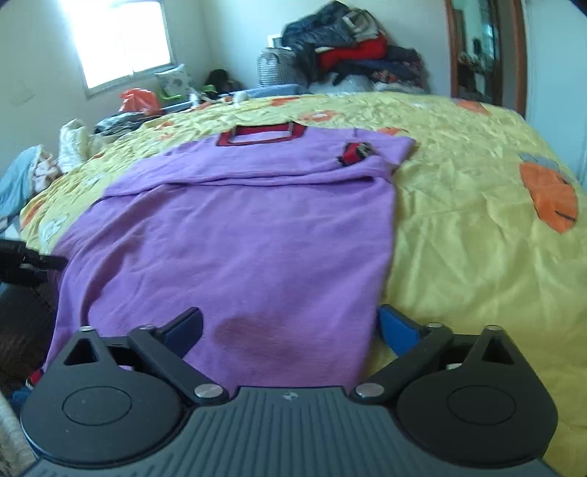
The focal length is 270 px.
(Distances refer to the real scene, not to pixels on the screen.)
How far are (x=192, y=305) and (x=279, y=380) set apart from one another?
8.4 centimetres

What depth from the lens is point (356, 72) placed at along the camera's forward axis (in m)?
1.81

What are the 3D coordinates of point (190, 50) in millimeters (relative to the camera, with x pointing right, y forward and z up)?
(-1161, 2418, 2273)

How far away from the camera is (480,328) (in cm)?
12.3

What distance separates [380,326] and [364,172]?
17.5 cm

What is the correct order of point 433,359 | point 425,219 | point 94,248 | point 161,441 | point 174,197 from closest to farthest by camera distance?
point 161,441 < point 433,359 < point 425,219 < point 94,248 < point 174,197

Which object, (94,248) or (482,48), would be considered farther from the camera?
(482,48)

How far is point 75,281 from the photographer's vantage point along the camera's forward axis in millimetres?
210

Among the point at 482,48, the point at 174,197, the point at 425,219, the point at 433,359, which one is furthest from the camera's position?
the point at 482,48

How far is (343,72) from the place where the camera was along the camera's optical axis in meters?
1.85

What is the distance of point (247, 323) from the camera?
0.519ft

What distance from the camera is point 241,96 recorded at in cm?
94.9

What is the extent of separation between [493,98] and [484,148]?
13.368 feet

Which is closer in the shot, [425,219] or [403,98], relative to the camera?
[425,219]

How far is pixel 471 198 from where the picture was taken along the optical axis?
219 mm

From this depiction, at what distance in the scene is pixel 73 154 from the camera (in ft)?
2.55

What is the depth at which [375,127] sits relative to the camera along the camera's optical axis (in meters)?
0.44

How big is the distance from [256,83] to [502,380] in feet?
10.85

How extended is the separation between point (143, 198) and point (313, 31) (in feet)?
7.29

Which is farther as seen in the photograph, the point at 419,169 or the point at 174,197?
the point at 174,197

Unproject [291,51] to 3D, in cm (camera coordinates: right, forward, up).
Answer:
(-0.3, 177.3, 154.1)

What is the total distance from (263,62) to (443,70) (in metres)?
1.56

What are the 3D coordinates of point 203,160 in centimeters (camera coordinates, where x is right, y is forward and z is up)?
(-14.2, 41.2, 14.0)
